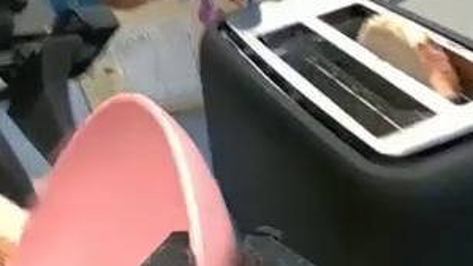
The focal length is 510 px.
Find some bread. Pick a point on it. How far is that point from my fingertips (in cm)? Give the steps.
Where the fingertips would meet: pixel (214, 249), depth ≈ 10.9 cm
Bread: pixel (391, 35), depth ≈ 29.1 cm
Forward = object depth − fingertip depth = 29.1 − 10.9 = 18.2 cm
Right of the fingertips ≈ 11.9 cm
Down from the fingertips ≈ -9.1 cm
Straight-line distance = √(forward² + right² + down²) = √(18.2² + 11.9² + (-9.1)²) = 23.6 cm
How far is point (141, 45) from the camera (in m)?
0.544
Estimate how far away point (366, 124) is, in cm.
24.7
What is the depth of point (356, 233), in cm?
25.2
